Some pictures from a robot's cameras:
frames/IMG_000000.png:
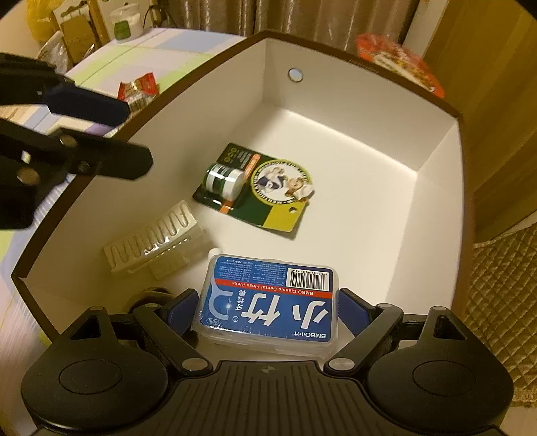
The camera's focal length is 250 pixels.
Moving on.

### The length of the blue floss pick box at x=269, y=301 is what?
0.075m

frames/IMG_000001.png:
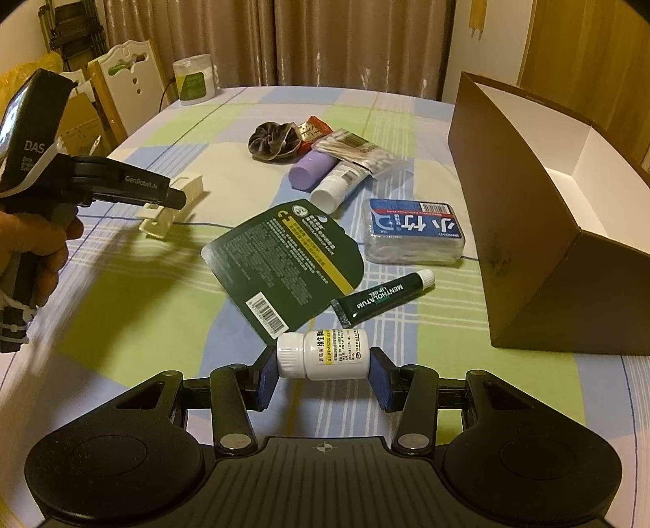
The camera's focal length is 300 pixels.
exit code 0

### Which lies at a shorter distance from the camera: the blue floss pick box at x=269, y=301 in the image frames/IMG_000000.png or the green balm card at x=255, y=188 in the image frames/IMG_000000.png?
the blue floss pick box

